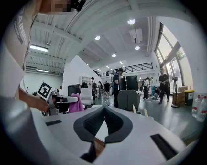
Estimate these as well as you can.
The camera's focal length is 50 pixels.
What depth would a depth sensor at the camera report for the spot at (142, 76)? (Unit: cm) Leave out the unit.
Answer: 504
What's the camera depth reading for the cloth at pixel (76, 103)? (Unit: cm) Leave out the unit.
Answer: 22
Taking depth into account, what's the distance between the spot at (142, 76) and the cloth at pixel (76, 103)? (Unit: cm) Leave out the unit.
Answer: 681
